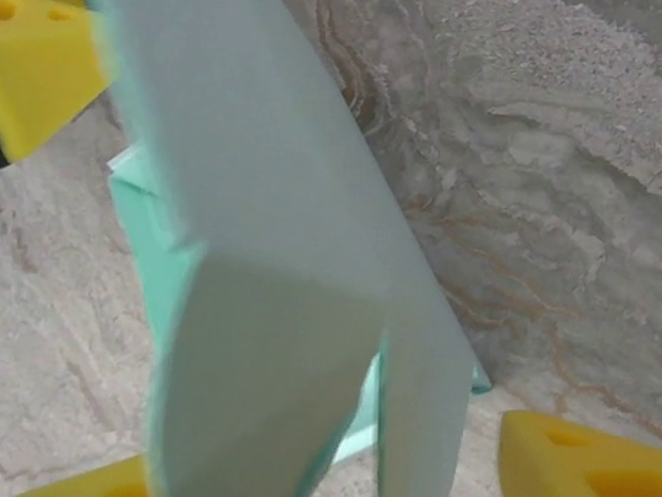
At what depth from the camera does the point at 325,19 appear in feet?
0.913

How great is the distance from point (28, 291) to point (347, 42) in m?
0.215

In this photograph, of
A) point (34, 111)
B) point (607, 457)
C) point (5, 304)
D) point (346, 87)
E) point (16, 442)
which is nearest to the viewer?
point (607, 457)

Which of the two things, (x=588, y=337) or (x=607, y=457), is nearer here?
(x=607, y=457)

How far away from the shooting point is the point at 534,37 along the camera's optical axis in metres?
0.228

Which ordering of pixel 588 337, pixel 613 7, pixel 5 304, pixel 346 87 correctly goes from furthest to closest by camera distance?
1. pixel 5 304
2. pixel 346 87
3. pixel 613 7
4. pixel 588 337

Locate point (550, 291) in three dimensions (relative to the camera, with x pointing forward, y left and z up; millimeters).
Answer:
(201, -80, -16)

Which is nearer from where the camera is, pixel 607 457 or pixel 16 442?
pixel 607 457

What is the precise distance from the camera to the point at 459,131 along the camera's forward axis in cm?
23.2

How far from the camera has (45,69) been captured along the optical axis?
0.451 feet

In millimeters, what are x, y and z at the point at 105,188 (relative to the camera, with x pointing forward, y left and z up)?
(314, 121, 33)

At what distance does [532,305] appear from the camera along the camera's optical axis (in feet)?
0.665

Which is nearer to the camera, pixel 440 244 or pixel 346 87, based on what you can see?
pixel 440 244

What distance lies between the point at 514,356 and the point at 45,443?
0.741 ft

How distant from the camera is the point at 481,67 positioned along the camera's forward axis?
0.235 meters

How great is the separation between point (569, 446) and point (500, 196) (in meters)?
0.154

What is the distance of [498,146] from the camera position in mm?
223

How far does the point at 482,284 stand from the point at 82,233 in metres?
0.215

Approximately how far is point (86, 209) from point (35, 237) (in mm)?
37

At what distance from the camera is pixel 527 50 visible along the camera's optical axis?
0.228 meters

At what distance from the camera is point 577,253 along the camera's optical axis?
0.200m

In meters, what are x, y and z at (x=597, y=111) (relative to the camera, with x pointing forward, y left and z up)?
(0.209, -0.103, 0.053)

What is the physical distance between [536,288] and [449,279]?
3.3 cm
